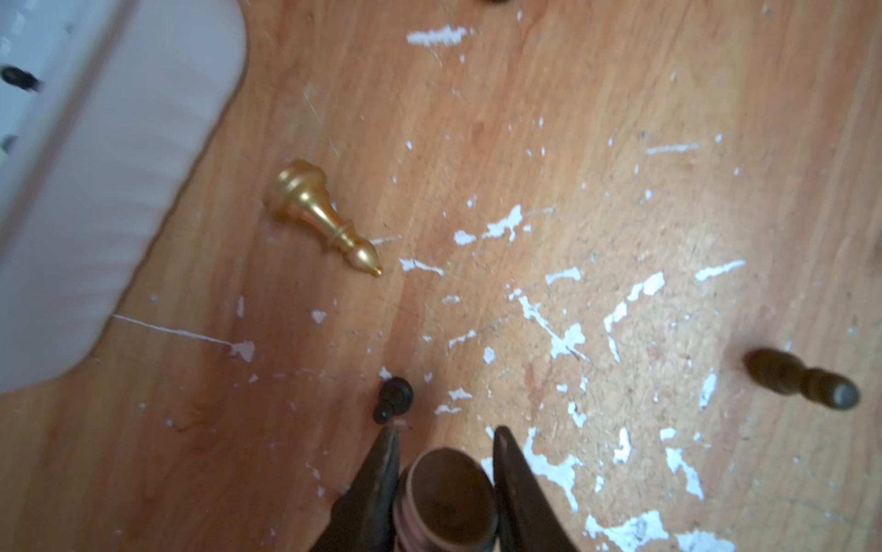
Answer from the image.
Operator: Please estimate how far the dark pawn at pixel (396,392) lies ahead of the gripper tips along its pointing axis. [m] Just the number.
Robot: 0.037
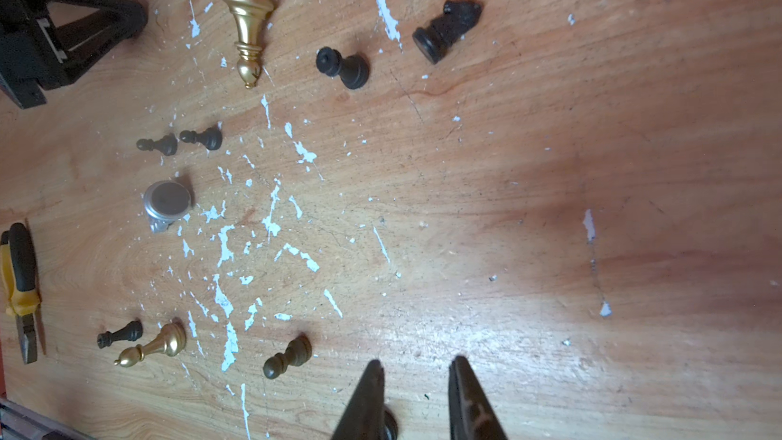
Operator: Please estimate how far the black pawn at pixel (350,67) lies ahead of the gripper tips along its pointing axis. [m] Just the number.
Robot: 0.117
